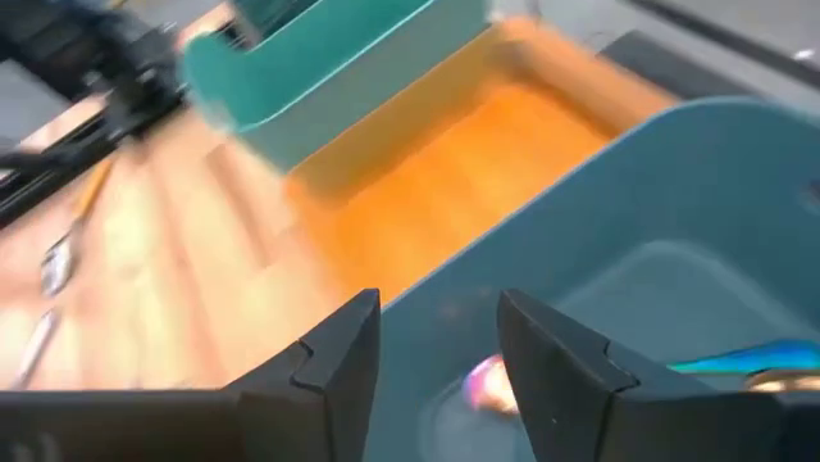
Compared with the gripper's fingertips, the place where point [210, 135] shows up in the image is higher.
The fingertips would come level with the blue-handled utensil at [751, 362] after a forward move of 10.7 cm.
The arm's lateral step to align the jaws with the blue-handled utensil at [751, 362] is 19.5 cm right.
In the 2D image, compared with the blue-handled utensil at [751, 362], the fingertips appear higher.
